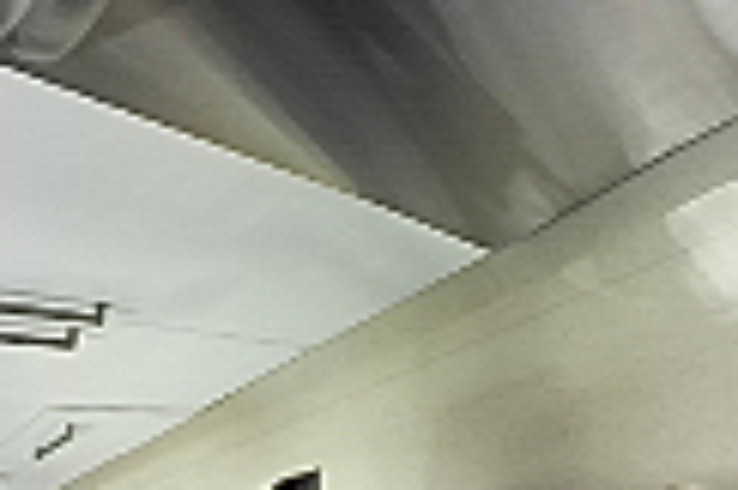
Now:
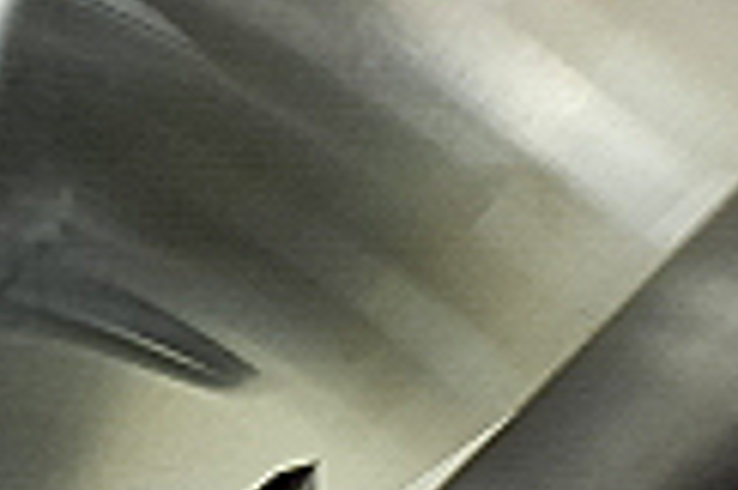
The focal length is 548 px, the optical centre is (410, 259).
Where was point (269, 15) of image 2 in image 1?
out of view
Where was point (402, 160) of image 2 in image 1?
out of view
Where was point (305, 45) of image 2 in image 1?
out of view
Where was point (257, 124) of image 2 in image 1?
out of view
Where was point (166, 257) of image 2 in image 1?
out of view
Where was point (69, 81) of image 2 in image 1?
out of view
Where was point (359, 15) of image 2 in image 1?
out of view
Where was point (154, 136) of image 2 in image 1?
out of view
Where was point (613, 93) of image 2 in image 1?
out of view
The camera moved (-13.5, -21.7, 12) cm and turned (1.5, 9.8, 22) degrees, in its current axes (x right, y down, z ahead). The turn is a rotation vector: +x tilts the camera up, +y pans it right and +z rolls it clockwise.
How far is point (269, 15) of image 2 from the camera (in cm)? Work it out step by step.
Same point in image 1: out of view, so can't triangulate
Estimated depth ≈ 13.3 cm
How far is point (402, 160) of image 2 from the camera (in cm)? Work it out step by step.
Same point in image 1: out of view, so can't triangulate
Estimated depth ≈ 18.2 cm
